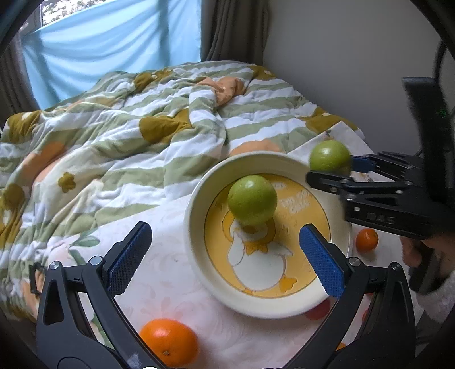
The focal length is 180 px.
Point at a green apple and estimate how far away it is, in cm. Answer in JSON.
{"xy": [252, 197], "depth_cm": 16.9}
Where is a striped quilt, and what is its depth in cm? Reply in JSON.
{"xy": [131, 145], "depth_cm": 48.0}
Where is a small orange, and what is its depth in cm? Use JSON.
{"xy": [367, 240], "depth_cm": 16.8}
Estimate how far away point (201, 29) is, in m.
0.890
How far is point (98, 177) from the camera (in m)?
0.427
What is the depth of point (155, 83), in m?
0.736
